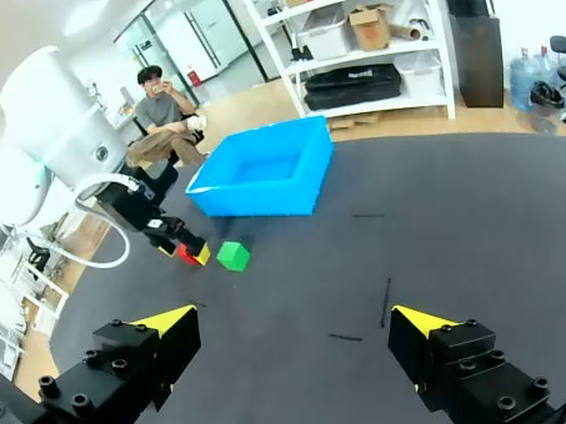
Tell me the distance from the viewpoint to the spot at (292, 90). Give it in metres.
1.811 metres, roughly.
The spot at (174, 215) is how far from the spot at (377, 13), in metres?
Best guess: 1.496 metres.
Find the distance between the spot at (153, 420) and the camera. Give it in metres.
That's 0.246 metres.
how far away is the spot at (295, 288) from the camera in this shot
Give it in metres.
Somewhere near 0.313 metres.
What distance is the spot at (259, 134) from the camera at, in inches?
Close to 19.4 inches.
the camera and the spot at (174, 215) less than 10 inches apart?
no
